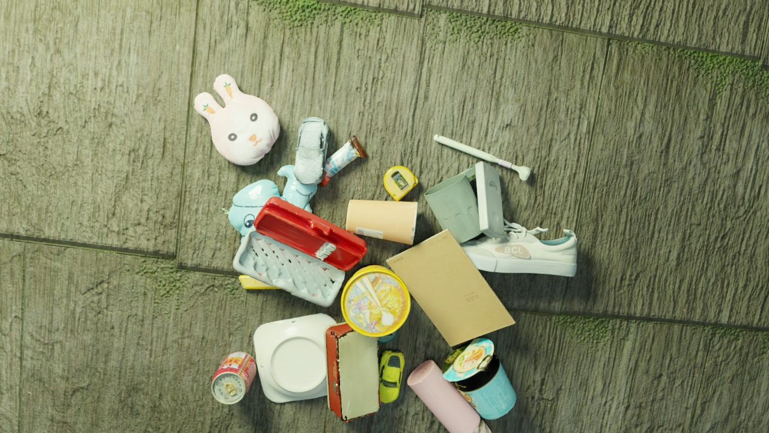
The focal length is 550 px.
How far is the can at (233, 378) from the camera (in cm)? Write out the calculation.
Edge pixels: (249, 354), (218, 401)
Physical size ≈ 10.3 cm
Size in the image = √((249 − 218)² + (401 − 354)²) = 56 px
Depth = focal length × physical size ÷ size in the image = 550 × 10.3 ÷ 56 = 101.2 cm
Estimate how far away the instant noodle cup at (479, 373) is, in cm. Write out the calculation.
Edge pixels: (459, 348), (501, 417)
Physical size ≈ 15.0 cm
Size in the image = √((501 − 459)² + (417 − 348)²) = 81 px
Depth = focal length × physical size ÷ size in the image = 550 × 15.0 ÷ 81 = 101.9 cm
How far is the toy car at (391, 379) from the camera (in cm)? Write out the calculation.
Edge pixels: (393, 350), (387, 403)
Physical size ≈ 10.2 cm
Size in the image = √((393 − 387)² + (403 − 350)²) = 53 px
Depth = focal length × physical size ÷ size in the image = 550 × 10.2 ÷ 53 = 105.8 cm
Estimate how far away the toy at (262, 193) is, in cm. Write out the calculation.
Edge pixels: (235, 229), (317, 185)
Physical size ≈ 16.6 cm
Size in the image = √((317 − 235)² + (229 − 185)²) = 93 px
Depth = focal length × physical size ÷ size in the image = 550 × 16.6 ÷ 93 = 98.2 cm
